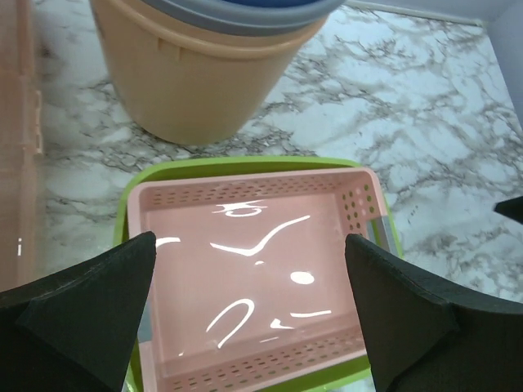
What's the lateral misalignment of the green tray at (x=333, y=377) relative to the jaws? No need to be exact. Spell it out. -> Three inches to the right.
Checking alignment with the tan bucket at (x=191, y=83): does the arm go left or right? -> Left.
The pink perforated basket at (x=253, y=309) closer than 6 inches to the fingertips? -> No.
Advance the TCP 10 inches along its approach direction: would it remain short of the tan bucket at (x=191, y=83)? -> No.
